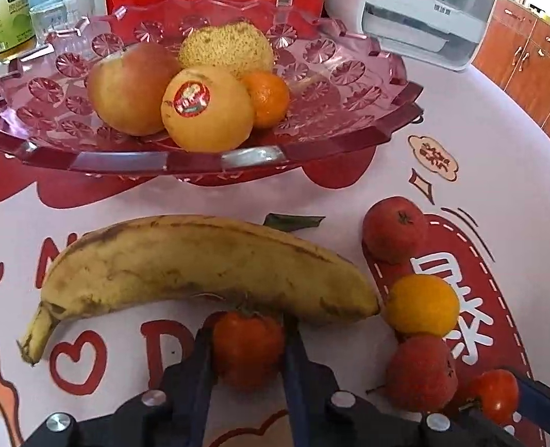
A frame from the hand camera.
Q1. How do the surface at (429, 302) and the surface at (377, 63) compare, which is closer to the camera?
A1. the surface at (429, 302)

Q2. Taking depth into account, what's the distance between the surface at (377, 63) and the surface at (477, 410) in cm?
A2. about 21.8 centimeters

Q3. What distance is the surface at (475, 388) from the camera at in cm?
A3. about 10.4 centimeters

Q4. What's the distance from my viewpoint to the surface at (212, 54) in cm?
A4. about 19.5 centimeters

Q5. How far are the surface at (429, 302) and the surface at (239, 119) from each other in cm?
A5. about 13.1 centimeters

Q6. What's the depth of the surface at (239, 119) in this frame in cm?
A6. about 16.5 centimeters

